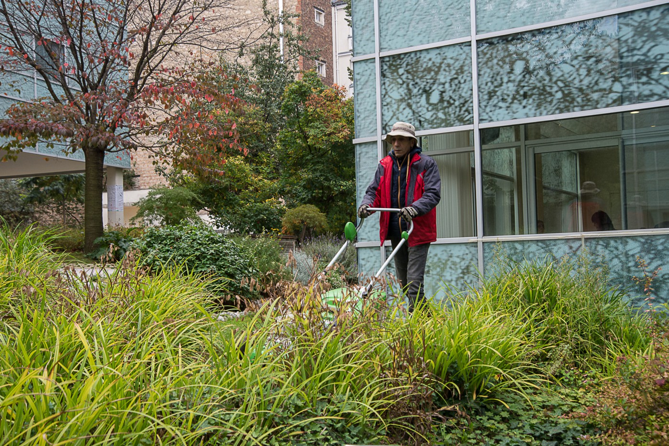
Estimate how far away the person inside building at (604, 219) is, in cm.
639.5
